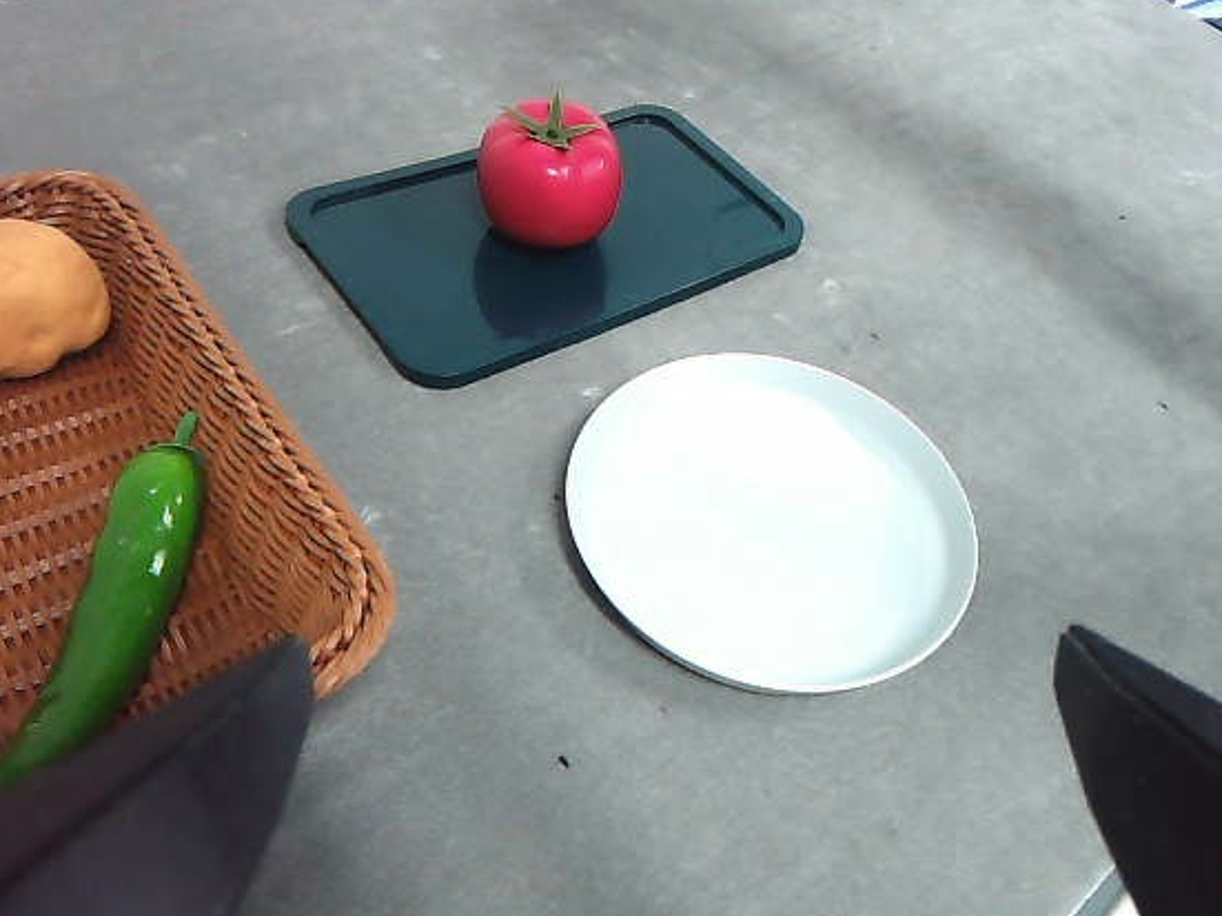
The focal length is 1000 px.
If this image were projected onto a thin screen and watched from behind the screen, would the tomato at pixel (546, 163) appear to the right or left of the green pepper at pixel (143, 551)? -> left
Someone named the side of the green pepper at pixel (143, 551) that the tomato at pixel (546, 163) is on and got it wrong. Which side did they name, left or right? -> left
Would turning the camera to the left make the wicker basket at pixel (284, 562) drift toward the edge of the frame? -> no
To make the centring error on the wicker basket at pixel (284, 562) worse, should the camera be rotated left or right? -> right
Sorting the green pepper at pixel (143, 551) and the tomato at pixel (546, 163) by pixel row counted from the top, largest first, which ends up first in the list: the green pepper at pixel (143, 551) or the tomato at pixel (546, 163)? -> the green pepper
